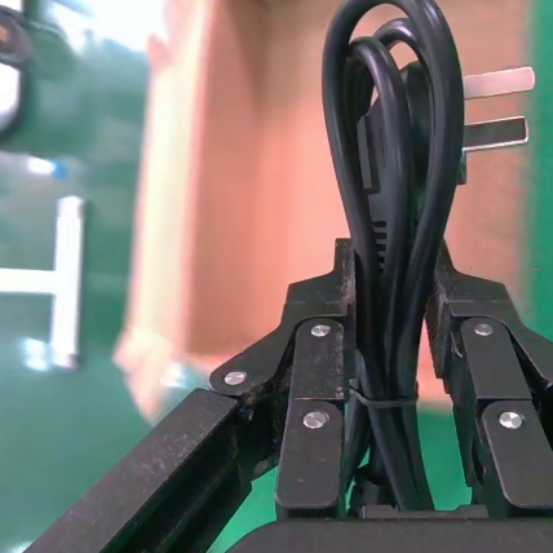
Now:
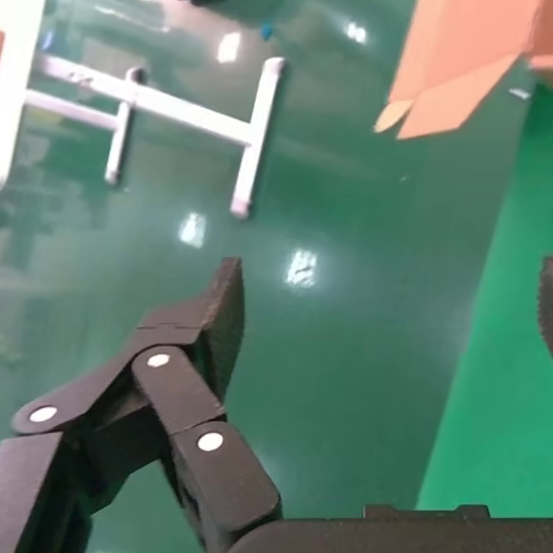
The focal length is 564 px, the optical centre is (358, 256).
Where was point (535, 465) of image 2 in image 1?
out of view
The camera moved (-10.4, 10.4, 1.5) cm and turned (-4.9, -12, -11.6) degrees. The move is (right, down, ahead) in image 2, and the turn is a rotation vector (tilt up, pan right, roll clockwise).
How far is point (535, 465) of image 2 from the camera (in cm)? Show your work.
In image 1: out of view, so can't triangulate
Depth by eye ≈ 33.4 cm
